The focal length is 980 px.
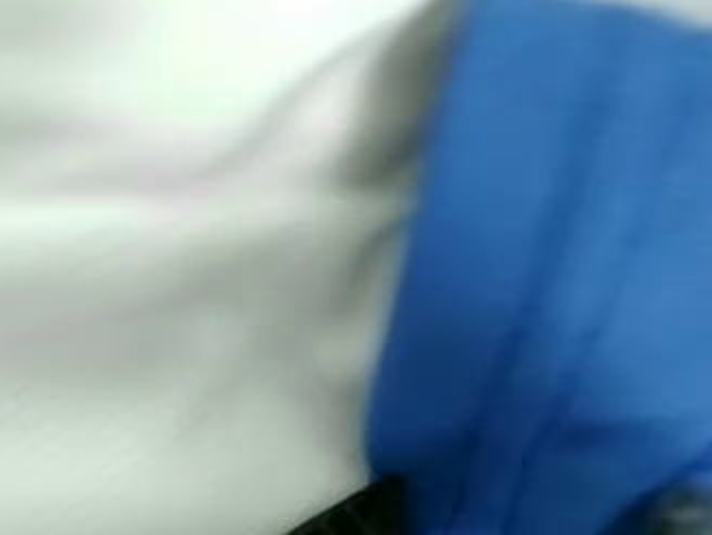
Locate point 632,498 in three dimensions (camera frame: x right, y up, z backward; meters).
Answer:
(0.037, -0.031, -0.127)

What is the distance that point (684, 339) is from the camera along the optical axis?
0.120 m

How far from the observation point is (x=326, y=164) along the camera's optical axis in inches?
5.01

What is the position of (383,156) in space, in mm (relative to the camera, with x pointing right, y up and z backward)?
(4, 14, -127)

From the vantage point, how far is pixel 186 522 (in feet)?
0.459

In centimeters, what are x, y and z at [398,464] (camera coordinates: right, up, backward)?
(0.6, -2.7, -13.5)

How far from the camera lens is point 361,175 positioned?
0.420 ft

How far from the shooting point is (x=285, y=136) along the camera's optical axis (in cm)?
12.6

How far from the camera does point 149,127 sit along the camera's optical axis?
0.412ft

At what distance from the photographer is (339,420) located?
0.454 ft

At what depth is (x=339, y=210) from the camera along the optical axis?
12.9 centimetres

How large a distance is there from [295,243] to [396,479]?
0.116 feet

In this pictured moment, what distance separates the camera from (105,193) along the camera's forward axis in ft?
0.420
